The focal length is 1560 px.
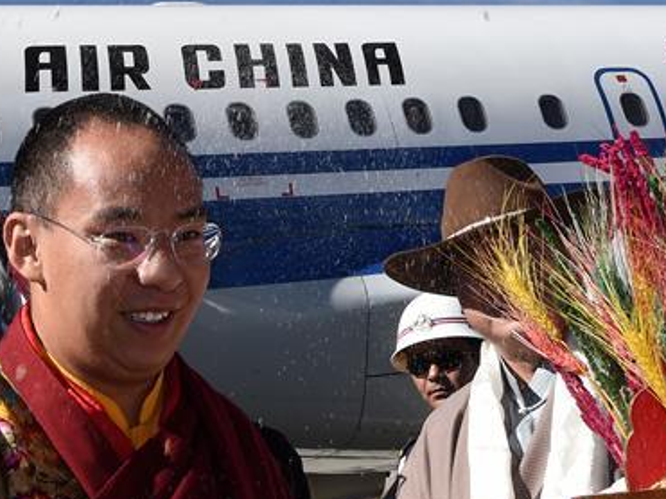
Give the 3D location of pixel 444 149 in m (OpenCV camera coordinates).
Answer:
(0.98, -0.88, 13.88)

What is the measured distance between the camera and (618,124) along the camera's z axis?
14904 millimetres

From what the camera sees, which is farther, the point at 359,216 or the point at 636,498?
the point at 359,216

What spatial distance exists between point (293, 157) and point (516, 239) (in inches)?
364

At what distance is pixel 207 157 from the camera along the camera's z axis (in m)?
12.6

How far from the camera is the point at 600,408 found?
2.68m

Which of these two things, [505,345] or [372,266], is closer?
[505,345]

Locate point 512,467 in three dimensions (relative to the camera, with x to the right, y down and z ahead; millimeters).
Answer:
(420, 511, 3645)

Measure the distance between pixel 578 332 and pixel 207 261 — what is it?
79 centimetres

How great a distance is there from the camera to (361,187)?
13.3m

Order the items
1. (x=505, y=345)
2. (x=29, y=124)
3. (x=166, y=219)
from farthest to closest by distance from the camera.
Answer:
(x=29, y=124), (x=505, y=345), (x=166, y=219)

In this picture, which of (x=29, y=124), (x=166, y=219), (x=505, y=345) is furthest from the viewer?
(x=29, y=124)

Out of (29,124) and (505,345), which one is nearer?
(505,345)

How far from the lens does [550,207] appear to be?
3783mm

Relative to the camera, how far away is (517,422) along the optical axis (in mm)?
3784

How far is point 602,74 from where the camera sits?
15245 mm

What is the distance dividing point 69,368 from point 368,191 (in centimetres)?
1124

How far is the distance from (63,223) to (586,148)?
12982 millimetres

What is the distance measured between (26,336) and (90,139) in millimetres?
287

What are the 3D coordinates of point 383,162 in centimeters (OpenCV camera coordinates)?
(43, -75, 1348)

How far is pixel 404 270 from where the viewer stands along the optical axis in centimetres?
413

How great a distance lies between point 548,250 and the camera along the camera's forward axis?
3.23 meters

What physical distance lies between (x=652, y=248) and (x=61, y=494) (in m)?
0.99
